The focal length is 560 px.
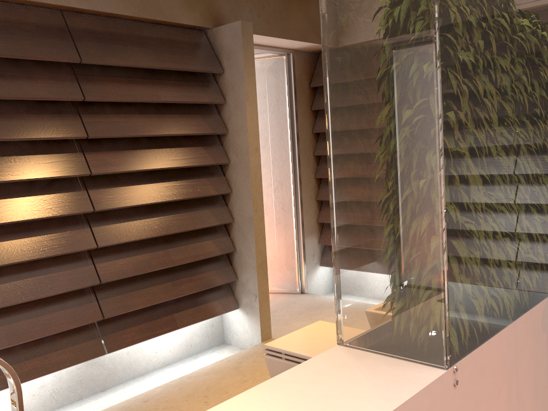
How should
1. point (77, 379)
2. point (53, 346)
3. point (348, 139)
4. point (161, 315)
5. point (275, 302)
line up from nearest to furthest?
point (348, 139) → point (53, 346) → point (77, 379) → point (161, 315) → point (275, 302)

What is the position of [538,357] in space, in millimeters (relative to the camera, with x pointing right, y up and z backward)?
(940, -539, -2041)

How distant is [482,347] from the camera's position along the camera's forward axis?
1670 millimetres

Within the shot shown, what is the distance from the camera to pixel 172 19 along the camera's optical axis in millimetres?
3313

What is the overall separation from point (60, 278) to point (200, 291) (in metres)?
0.98

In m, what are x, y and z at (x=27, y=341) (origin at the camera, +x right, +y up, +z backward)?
(-1.16, -0.64, -2.64)

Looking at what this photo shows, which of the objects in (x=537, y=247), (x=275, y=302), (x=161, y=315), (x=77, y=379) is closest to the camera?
(x=537, y=247)

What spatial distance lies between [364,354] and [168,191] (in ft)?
6.23

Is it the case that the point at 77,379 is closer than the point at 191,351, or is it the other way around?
the point at 77,379

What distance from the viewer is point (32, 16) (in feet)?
8.97

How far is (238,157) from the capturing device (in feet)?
11.6

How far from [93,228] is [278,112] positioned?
213cm

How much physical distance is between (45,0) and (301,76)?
7.58 feet

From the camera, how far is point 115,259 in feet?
9.96

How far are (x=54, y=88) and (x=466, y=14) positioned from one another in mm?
1992

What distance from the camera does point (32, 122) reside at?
105 inches

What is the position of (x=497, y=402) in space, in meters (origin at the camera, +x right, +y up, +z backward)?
(0.69, -0.60, -1.76)

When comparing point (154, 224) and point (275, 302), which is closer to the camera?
point (154, 224)

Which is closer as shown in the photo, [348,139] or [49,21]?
[348,139]

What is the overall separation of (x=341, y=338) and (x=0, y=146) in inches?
73.1

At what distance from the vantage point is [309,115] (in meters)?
4.71

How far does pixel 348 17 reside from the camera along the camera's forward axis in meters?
1.57

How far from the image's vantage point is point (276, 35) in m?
4.00
